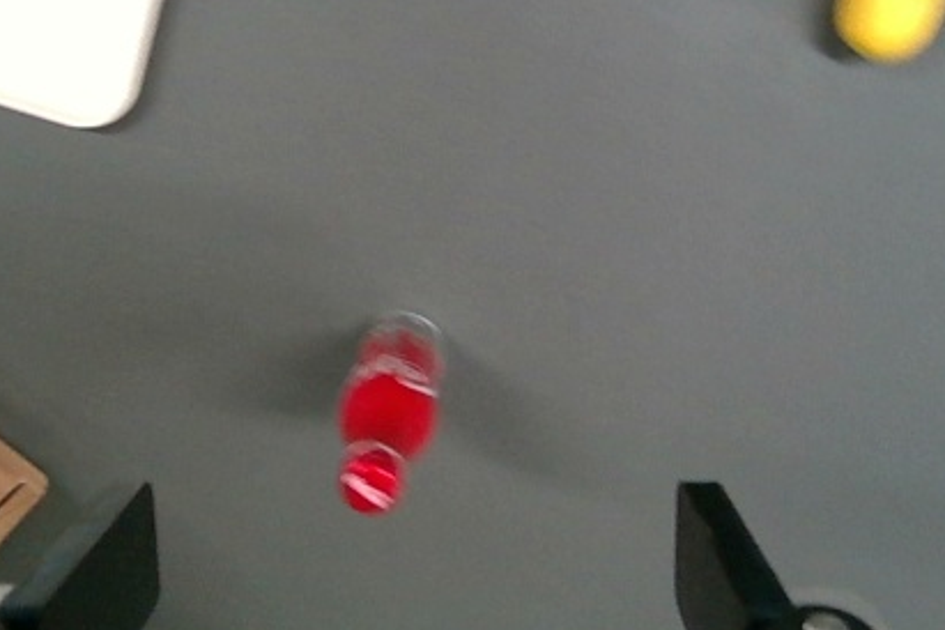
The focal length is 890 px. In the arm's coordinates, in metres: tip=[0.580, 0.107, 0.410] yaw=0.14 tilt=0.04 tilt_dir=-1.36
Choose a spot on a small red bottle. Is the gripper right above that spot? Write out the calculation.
Small red bottle: pixel (392, 392)
Spot straight below the gripper: (447, 167)
Offset right in the image ≈ -0.030 m
Offset up in the image ≈ -0.105 m
Image right, in the arm's axes = (cos(yaw), sin(yaw)) = (cos(0.14), sin(0.14)) = (0.990, 0.140)
Image up, in the arm's axes = (-sin(yaw), cos(yaw)) = (-0.140, 0.990)
Move = offset right * image right + offset up * image up = -0.030 * (0.990, 0.140) + (-0.105) * (-0.140, 0.990) = (-0.015, -0.108) m
Target = tip + move = (0.580, 0.107) + (-0.015, -0.108) = (0.565, -0.001) m
Distance to move = sqrt((-0.015)^2 + (-0.108)^2) = 0.109 m
Lined up (within 0.02 m)? 0.109 >= 0.02, so no
